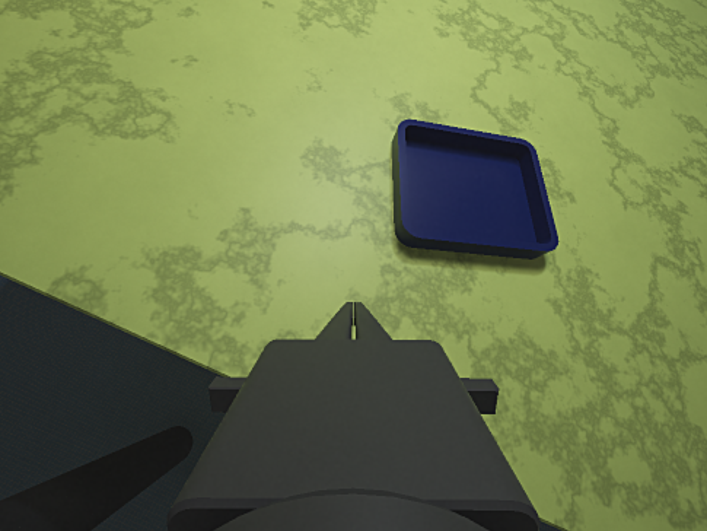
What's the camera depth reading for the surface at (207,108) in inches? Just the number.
10.6
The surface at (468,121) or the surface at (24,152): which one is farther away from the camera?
surface at (468,121)
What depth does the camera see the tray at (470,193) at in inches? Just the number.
11.3
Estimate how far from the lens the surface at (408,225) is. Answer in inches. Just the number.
9.5
